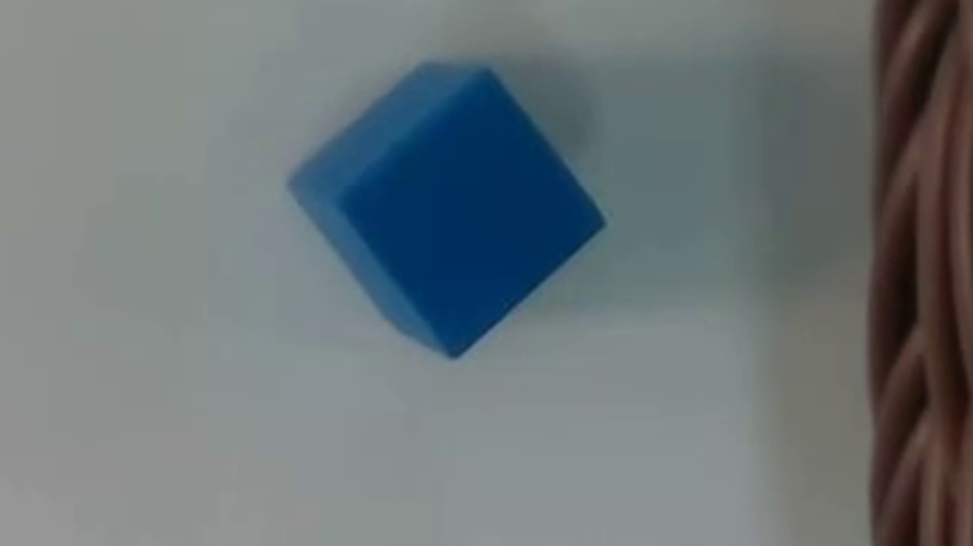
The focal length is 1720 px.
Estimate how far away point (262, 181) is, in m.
0.259
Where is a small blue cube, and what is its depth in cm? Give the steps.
Pixel: (448, 206)
Endpoints: (369, 109), (525, 297)
Size in pixels = sqrt((525 - 369)**2 + (297 - 109)**2) = 244 px
Physical size ~ 3.7 cm
Depth = focal length * physical size / size in pixels = 1720 * 3.7 / 244 = 26.1 cm
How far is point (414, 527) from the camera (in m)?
0.271
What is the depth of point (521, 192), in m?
0.247
